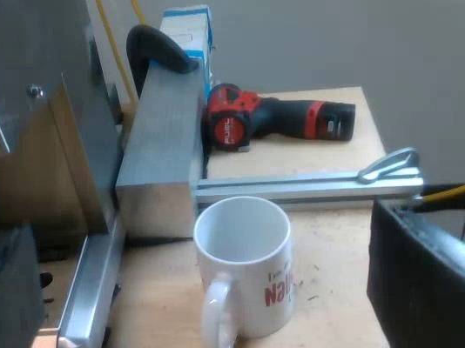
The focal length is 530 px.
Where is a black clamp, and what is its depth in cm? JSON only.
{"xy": [156, 48], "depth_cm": 77.4}
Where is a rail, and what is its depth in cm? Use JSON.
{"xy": [308, 184], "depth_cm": 57.8}
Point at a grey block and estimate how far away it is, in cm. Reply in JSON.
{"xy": [165, 139], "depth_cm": 60.1}
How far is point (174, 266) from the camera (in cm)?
54.2
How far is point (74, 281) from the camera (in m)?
0.47
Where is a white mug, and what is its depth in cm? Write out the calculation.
Pixel: (243, 274)
Endpoints: (201, 274), (291, 267)
Size in pixels = sqrt((291 - 201)**2 + (274 - 267)**2) = 90 px
Physical size ~ 7.4 cm
Distance from the camera = focal length * physical size / size in pixels = 530 * 7.4 / 90 = 43.6 cm
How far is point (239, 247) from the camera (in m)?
0.49
